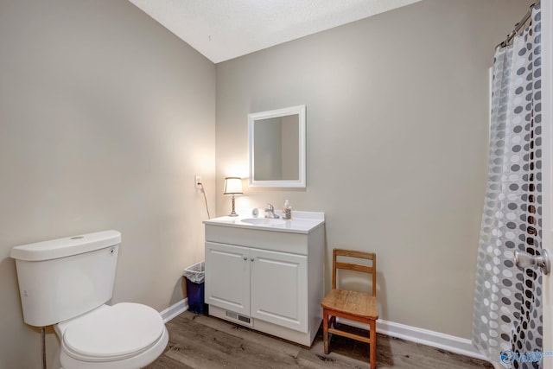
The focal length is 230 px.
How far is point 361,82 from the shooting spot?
1837 mm

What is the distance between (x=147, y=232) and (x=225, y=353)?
1.05 m

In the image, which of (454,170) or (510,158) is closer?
(510,158)

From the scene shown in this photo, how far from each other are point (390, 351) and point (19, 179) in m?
2.46

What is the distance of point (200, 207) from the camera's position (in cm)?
232

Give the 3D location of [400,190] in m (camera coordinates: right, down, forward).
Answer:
(0.93, 0.05, 1.73)

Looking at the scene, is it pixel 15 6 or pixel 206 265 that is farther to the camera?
pixel 206 265

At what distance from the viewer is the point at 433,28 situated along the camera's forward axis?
1.62 meters

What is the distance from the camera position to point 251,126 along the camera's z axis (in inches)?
90.5

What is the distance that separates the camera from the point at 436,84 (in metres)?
1.62

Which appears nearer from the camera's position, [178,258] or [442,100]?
[442,100]

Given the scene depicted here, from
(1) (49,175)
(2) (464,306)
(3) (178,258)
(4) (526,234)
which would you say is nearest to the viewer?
(4) (526,234)

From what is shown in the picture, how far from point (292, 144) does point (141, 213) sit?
4.48 ft

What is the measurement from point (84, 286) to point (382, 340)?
1.99 meters

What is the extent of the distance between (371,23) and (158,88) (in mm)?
1784

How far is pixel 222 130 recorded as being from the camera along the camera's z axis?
97.0 inches

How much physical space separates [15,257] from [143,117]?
113 centimetres

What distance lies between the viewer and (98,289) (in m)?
1.34

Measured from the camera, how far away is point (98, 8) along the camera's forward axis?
1.51 meters

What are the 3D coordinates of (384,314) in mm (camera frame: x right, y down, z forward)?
(840, 1004, 1778)

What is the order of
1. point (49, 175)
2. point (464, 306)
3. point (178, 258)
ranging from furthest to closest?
1. point (178, 258)
2. point (464, 306)
3. point (49, 175)

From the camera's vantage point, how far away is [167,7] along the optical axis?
68.1 inches

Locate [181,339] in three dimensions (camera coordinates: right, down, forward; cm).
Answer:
(-72, 116, 172)
